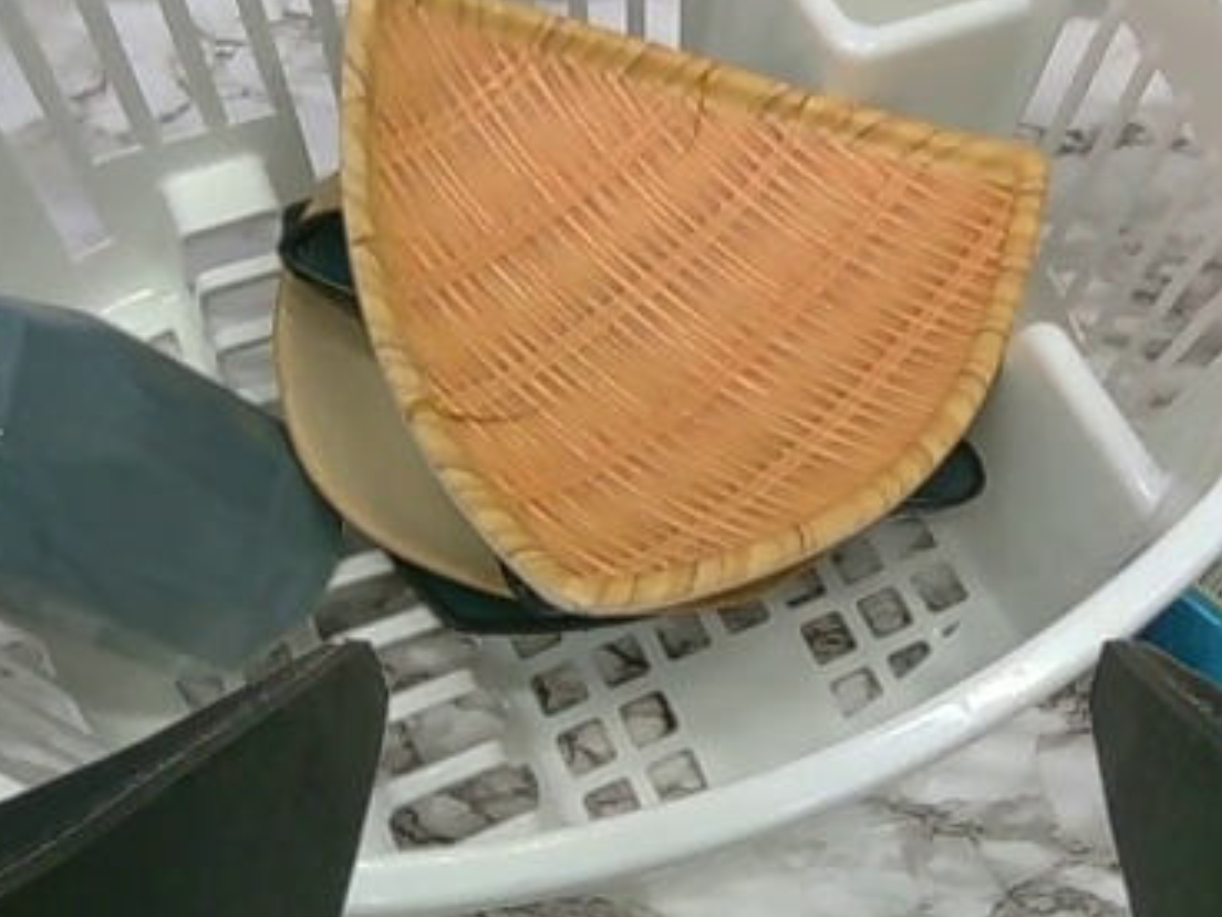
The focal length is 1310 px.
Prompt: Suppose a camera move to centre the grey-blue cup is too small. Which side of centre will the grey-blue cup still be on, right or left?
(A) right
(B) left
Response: (B)

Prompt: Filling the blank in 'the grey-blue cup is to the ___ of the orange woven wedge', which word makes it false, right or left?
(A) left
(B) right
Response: (B)

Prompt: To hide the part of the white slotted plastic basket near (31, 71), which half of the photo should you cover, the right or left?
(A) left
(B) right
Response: (A)

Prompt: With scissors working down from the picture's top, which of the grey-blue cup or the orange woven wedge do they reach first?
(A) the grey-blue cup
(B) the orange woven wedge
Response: (B)

